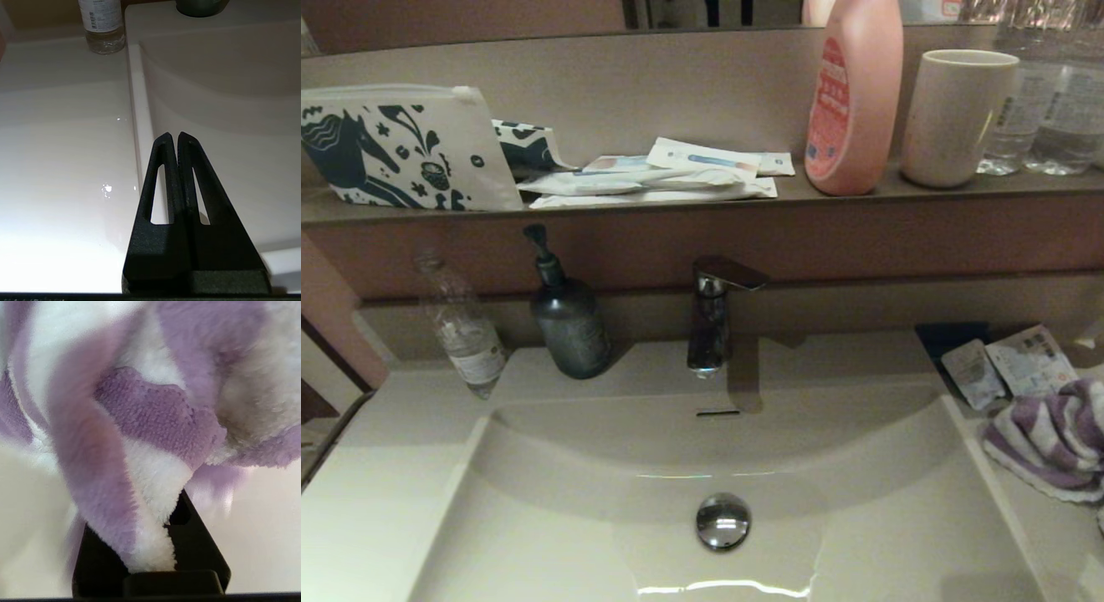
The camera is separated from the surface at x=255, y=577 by twenty-one centimetres.
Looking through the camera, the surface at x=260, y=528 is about twenty centimetres away.
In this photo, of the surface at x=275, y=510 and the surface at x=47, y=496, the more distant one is the surface at x=275, y=510.
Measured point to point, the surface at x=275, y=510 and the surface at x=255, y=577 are five centimetres apart.
